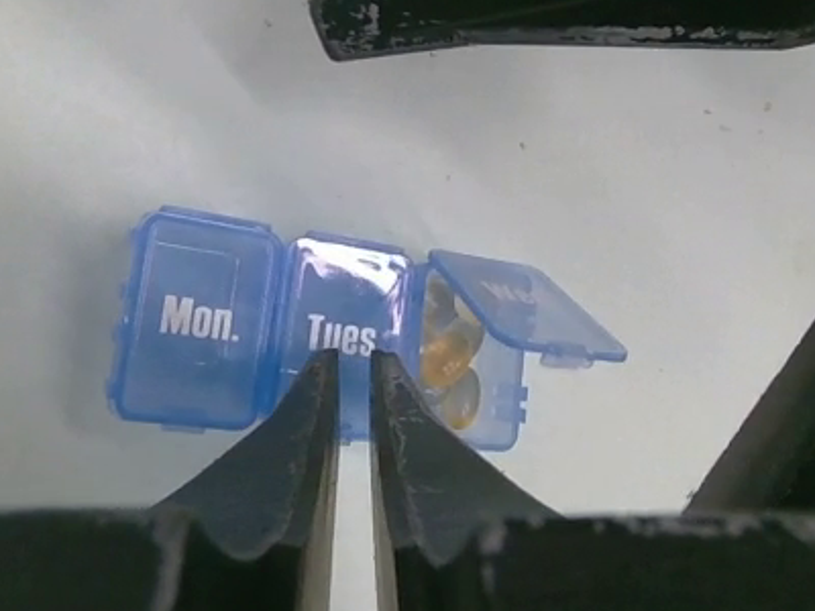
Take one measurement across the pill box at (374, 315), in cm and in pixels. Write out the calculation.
Real span ~ 3.9 cm
Opposite edges: (355, 438), (386, 245)
Span in the image = sqrt((386 - 355)**2 + (438 - 245)**2) = 195 px
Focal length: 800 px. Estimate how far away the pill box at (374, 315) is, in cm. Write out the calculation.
Distance = focal length * real span / span in the image = 800 * 3.9 / 195 = 16.0 cm
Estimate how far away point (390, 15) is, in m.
0.132
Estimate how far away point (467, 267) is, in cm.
16.1
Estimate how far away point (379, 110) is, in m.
0.192
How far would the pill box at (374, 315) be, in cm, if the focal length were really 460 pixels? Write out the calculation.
Distance = focal length * real span / span in the image = 460 * 3.9 / 195 = 9.2 cm
